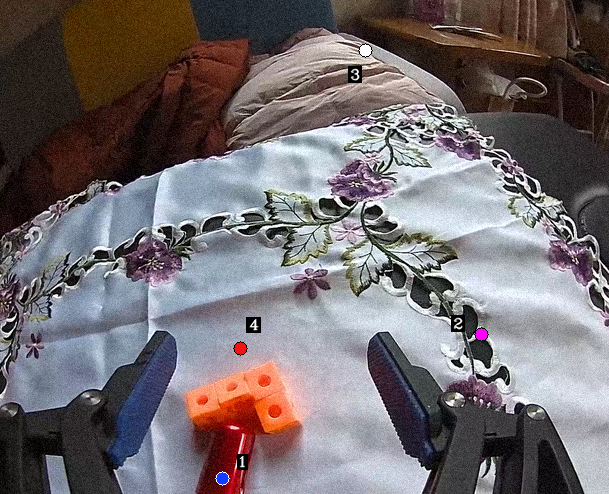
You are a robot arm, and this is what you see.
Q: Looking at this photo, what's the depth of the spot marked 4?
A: 20.4 cm
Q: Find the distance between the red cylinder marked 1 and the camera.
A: 12.8 cm
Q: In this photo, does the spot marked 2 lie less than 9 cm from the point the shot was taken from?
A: no
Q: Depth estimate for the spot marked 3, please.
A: 54.4 cm
